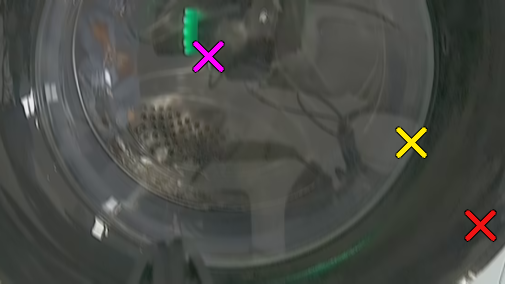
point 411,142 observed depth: 349 millimetres
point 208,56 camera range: 350 millimetres
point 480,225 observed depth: 349 millimetres
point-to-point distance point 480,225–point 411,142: 78 millimetres
